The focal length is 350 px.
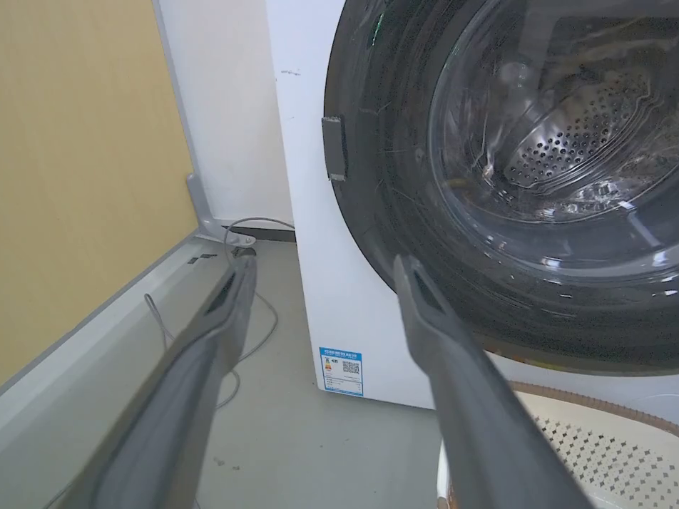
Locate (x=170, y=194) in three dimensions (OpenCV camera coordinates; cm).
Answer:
(-48.3, -17.3, 98.6)

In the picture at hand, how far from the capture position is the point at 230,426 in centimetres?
62.9

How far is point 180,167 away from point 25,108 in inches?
16.44

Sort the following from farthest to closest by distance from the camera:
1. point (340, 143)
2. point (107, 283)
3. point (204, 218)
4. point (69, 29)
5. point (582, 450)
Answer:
point (204, 218) > point (107, 283) > point (69, 29) > point (582, 450) > point (340, 143)

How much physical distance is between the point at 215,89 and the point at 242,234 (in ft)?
1.50

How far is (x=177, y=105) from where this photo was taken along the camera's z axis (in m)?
0.95

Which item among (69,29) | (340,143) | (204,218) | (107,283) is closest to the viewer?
(340,143)

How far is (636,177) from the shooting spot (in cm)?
36.1

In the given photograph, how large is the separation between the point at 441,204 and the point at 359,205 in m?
0.09

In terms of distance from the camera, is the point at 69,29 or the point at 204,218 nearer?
the point at 69,29

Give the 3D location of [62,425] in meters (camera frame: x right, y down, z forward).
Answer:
(-0.532, 0.329, 0.650)

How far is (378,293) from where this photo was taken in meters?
0.47

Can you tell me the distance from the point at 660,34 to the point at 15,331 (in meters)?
1.03

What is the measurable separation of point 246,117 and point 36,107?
47.2cm

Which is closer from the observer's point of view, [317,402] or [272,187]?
[317,402]

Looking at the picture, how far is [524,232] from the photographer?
40.5 cm

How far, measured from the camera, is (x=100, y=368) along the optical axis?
768 mm

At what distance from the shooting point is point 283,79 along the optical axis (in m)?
0.35

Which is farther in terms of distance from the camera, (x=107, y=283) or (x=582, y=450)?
(x=107, y=283)

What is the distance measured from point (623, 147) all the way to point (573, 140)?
49 millimetres

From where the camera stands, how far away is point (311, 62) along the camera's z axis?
0.33m

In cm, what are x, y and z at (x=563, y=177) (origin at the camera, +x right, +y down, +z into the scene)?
(24.4, -8.4, 37.8)

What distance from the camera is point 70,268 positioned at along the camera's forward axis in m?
0.73
